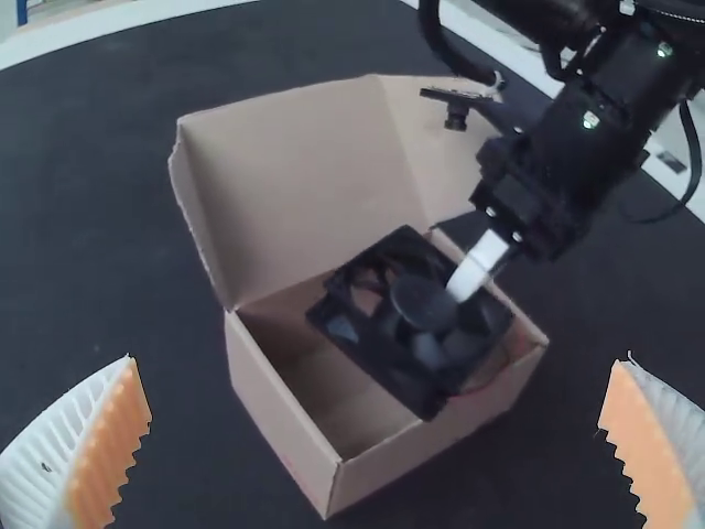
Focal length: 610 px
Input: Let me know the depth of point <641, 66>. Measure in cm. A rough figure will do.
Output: I'd say 23 centimetres.
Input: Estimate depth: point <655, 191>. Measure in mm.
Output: Close to 737 millimetres.
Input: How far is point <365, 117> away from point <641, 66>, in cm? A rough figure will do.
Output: Roughly 23 centimetres.
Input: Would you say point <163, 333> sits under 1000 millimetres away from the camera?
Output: Yes.
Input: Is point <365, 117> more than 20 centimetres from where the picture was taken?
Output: Yes.
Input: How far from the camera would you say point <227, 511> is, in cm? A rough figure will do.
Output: Depth: 37 centimetres.
